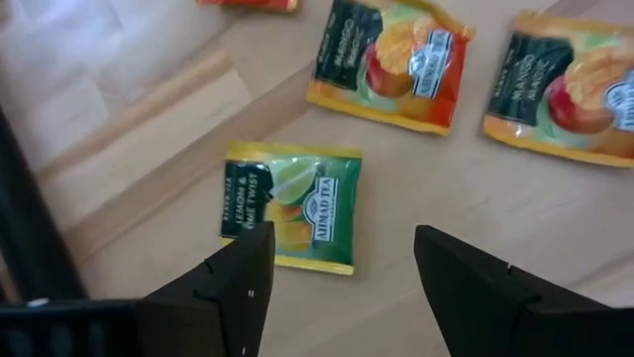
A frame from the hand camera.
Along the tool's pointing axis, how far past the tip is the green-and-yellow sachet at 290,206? approximately 6.1 cm
